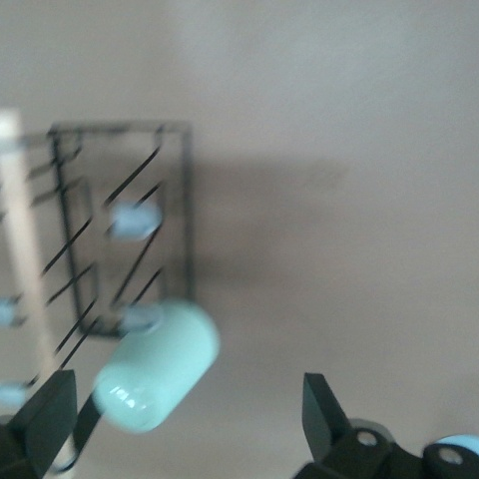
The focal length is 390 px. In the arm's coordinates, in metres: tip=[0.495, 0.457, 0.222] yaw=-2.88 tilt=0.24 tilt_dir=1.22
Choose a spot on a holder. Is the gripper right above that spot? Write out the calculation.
Holder: at (189, 199)
Going straight down, the gripper lands at: (237, 230)
Gap right in the image ≈ -0.047 m
Gap up in the image ≈ 0.031 m
Image right, in the arm's axes = (cos(yaw), sin(yaw)) = (cos(-2.88), sin(-2.88)) = (-0.966, -0.259)
Image up, in the arm's axes = (-sin(yaw), cos(yaw)) = (0.259, -0.966)
Move = gap right * image right + gap up * image up = -0.047 * (-0.966, -0.259) + 0.031 * (0.259, -0.966) = (0.053, -0.018) m
Goal = tip + move = (0.495, 0.457) + (0.053, -0.018) = (0.548, 0.439) m
Length of the move = sqrt(0.053^2 + (-0.018)^2) = 0.056 m
Lined up (within 0.02 m)? 0.056 >= 0.02, so no
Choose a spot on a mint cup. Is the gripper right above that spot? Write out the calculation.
Mint cup: at (158, 365)
Going straight down, the gripper lands at: (237, 230)
Gap right in the image ≈ -0.044 m
Gap up in the image ≈ -0.062 m
Image right, in the arm's axes = (cos(yaw), sin(yaw)) = (cos(-2.88), sin(-2.88)) = (-0.966, -0.259)
Image up, in the arm's axes = (-sin(yaw), cos(yaw)) = (0.259, -0.966)
Move = gap right * image right + gap up * image up = -0.044 * (-0.966, -0.259) + (-0.062) * (0.259, -0.966) = (0.026, 0.071) m
Goal = tip + move = (0.495, 0.457) + (0.026, 0.071) = (0.521, 0.528) m
Length of the move = sqrt(0.026^2 + 0.071^2) = 0.076 m
Lined up (within 0.02 m)? 0.076 >= 0.02, so no
